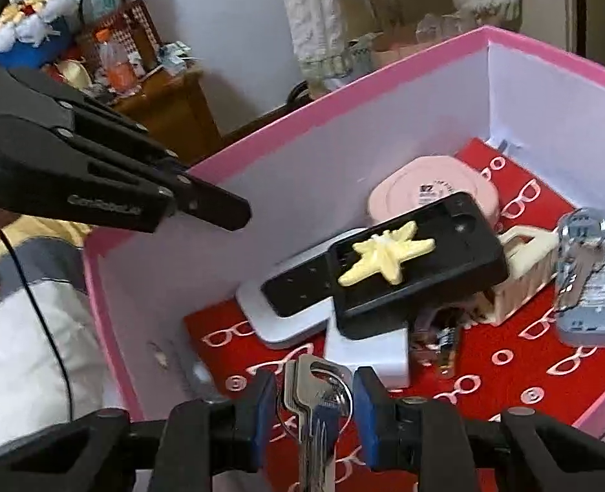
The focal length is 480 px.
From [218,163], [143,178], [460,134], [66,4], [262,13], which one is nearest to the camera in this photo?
[143,178]

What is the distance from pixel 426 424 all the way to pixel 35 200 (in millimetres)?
141

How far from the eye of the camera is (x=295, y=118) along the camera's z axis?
10.44 inches

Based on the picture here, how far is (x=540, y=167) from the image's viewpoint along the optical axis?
314 millimetres

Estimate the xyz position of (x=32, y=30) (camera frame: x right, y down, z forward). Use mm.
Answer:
(-656, -531, 951)

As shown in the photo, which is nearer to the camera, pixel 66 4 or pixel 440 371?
pixel 440 371

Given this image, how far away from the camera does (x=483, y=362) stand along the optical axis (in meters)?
0.230

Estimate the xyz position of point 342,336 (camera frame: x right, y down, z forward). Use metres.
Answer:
(0.020, 0.046, 0.244)

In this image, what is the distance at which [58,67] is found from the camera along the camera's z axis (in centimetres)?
108.1

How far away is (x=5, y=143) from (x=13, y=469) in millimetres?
115

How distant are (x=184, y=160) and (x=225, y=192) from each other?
102.0cm

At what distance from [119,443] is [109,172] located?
12.3 cm

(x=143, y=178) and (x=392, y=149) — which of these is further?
(x=392, y=149)

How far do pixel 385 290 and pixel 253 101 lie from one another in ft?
5.087

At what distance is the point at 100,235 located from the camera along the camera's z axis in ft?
0.778

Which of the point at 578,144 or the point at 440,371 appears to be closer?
the point at 440,371

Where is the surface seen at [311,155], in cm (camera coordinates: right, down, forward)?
(0.5, -5.4, 28.3)

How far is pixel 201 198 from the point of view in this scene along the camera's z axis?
0.237 metres

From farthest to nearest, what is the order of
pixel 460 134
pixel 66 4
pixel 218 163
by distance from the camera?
pixel 66 4, pixel 460 134, pixel 218 163

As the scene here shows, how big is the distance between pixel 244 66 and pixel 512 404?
1.559 meters

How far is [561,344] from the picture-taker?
21.9 centimetres

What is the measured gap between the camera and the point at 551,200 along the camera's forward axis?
11.58 inches

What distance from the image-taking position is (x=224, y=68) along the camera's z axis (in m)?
1.537
